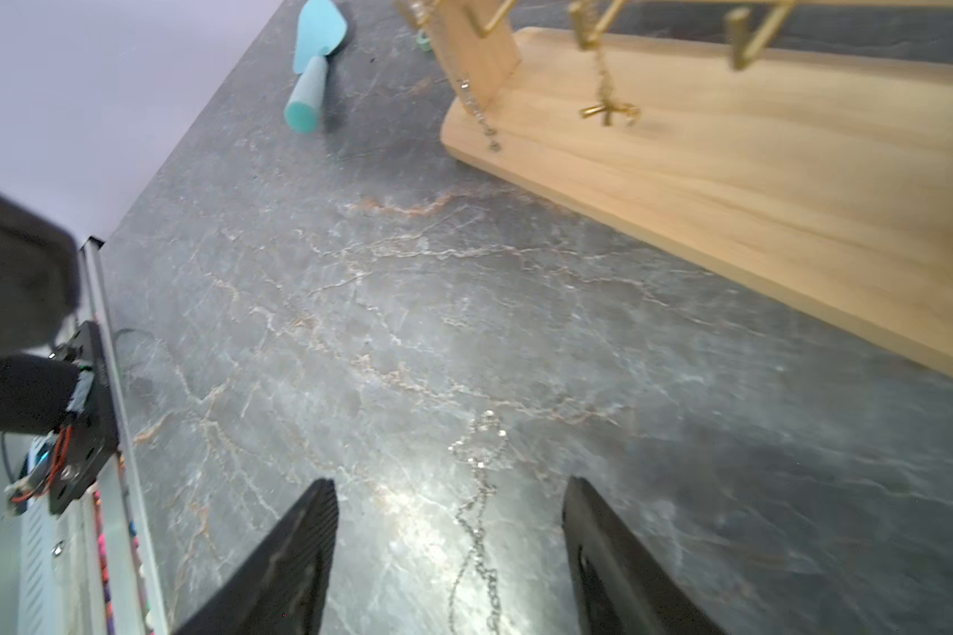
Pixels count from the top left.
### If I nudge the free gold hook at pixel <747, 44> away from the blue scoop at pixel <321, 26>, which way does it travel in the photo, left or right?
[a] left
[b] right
[b]

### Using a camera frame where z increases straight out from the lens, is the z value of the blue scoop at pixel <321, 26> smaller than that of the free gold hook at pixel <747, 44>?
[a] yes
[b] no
[b]

